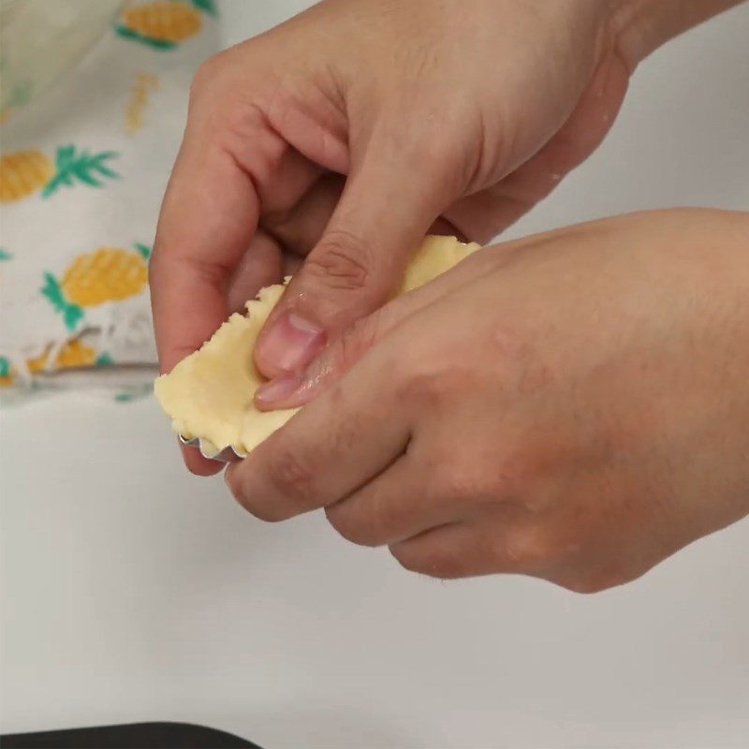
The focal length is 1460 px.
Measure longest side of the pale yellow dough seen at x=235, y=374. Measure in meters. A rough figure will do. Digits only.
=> 0.08
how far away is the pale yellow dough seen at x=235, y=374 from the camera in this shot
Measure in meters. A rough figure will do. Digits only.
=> 0.35
